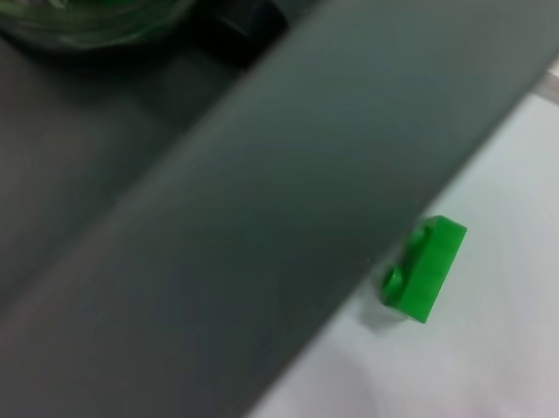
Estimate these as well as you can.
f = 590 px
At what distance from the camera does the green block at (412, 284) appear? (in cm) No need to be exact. 18 centimetres.
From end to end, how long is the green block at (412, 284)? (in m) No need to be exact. 0.03 metres.
